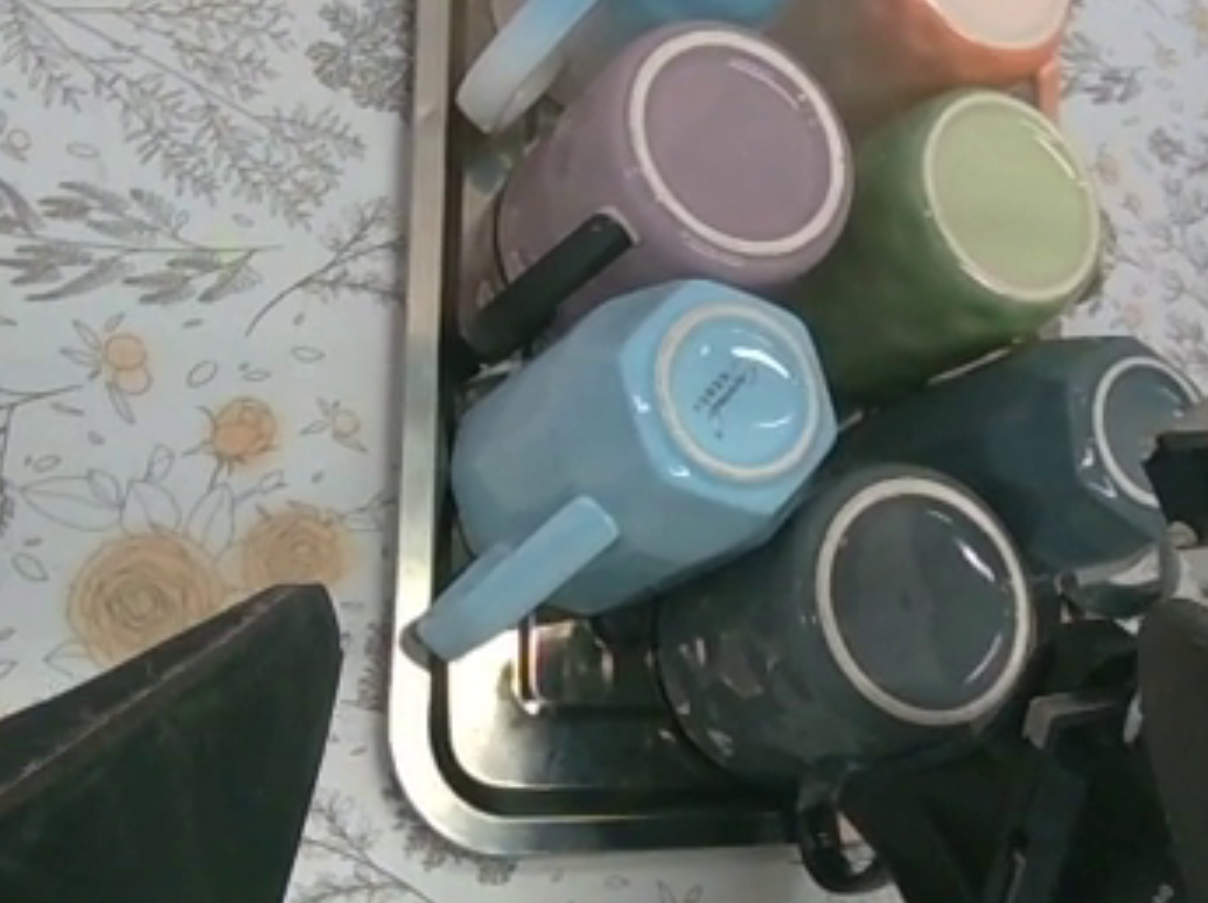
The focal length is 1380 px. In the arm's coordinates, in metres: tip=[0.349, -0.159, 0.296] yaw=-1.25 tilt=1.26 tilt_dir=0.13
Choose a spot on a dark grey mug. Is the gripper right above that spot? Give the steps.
Dark grey mug: pixel (870, 638)
Spot straight below the gripper: (243, 806)
Error right in the image ≈ 0.140 m
Error up in the image ≈ 0.044 m
Image right, in the arm's axes = (cos(yaw), sin(yaw)) = (cos(-1.25), sin(-1.25)) = (0.315, -0.949)
Image up, in the arm's axes = (-sin(yaw), cos(yaw)) = (0.949, 0.315)
Move = error right × image right + error up × image up = 0.140 × (0.315, -0.949) + 0.044 × (0.949, 0.315) = (0.086, -0.119) m
New position = tip + move = (0.349, -0.159) + (0.086, -0.119) = (0.435, -0.278) m
Length of the move = √(0.086² + (-0.119)²) = 0.147 m
Lined up (within 0.02 m)? 0.147 ≥ 0.02, so no
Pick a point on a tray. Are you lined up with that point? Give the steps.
Tray: pixel (537, 747)
Spot straight below the gripper: (243, 806)
Error right in the image ≈ 0.083 m
Error up in the image ≈ 0.021 m
Image right, in the arm's axes = (cos(yaw), sin(yaw)) = (cos(-1.25), sin(-1.25)) = (0.315, -0.949)
Image up, in the arm's axes = (-sin(yaw), cos(yaw)) = (0.949, 0.315)
Move = error right × image right + error up × image up = 0.083 × (0.315, -0.949) + 0.021 × (0.949, 0.315) = (0.046, -0.072) m
New position = tip + move = (0.349, -0.159) + (0.046, -0.072) = (0.395, -0.231) m
Length of the move = √(0.046² + (-0.072)²) = 0.085 m
Lined up (within 0.02 m)? 0.085 ≥ 0.02, so no
